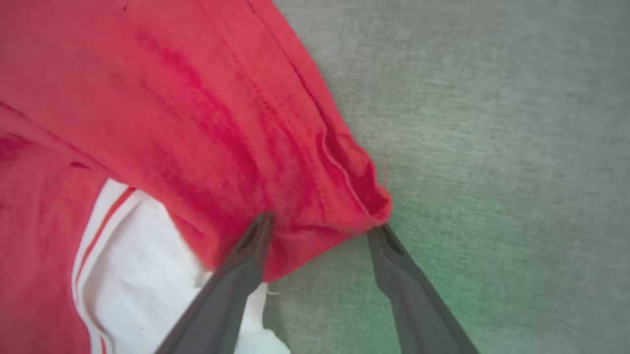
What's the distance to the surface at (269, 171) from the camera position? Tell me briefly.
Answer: Close to 9.3 cm.
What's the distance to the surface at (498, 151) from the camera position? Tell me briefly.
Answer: Close to 8.4 cm.
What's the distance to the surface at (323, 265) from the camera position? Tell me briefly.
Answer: Close to 9.7 cm.
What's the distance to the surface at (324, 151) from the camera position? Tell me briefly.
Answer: Close to 8.7 cm.
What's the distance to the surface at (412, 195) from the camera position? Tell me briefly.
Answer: Close to 8.9 cm.
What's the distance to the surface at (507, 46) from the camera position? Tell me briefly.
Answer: Close to 8.2 cm.
